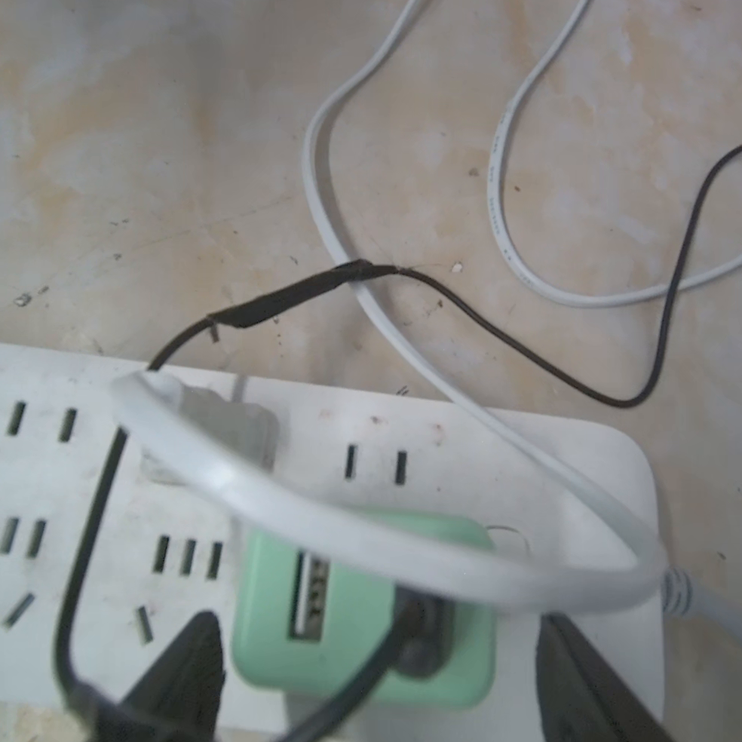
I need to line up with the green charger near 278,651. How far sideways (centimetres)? Left: 1.5 cm
